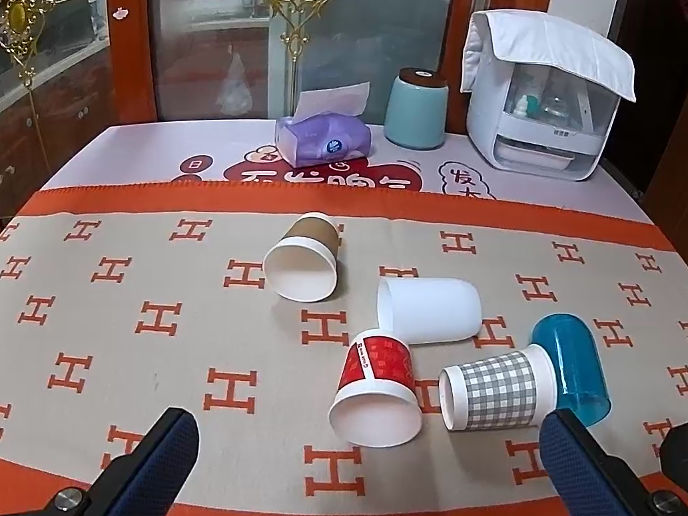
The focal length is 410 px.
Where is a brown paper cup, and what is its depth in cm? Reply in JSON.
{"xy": [302, 264], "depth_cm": 40.7}
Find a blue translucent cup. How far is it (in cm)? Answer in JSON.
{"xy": [568, 343], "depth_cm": 34.7}
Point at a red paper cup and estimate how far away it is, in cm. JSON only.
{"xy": [368, 385], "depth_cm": 28.9}
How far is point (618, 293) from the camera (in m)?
0.496
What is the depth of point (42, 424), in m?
0.281
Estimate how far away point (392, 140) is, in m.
0.729
